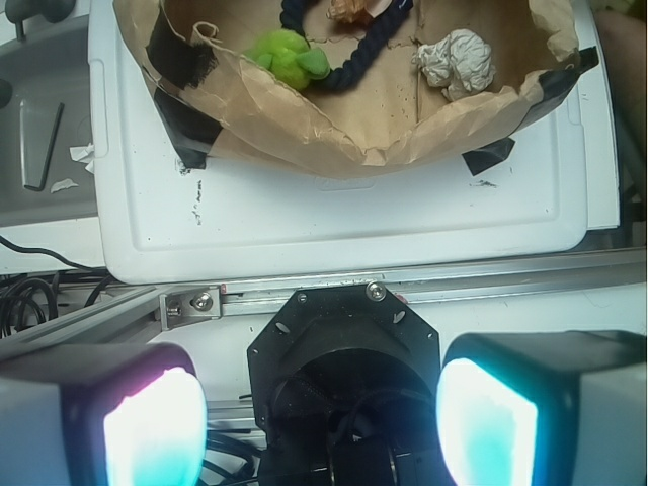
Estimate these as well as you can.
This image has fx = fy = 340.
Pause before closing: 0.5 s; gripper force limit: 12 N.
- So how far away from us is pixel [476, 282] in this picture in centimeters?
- 25.6 centimeters.
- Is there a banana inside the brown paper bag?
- No, there is no banana visible in the paper bag.
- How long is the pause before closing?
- The pause before closing is 0.5 s.
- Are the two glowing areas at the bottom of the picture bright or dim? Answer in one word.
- Bright
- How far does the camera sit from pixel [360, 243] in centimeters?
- 26.0 centimeters.
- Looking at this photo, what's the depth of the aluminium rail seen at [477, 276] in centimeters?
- 25.7 centimeters.
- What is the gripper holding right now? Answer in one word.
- Nothing
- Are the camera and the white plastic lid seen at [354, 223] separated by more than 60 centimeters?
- No.
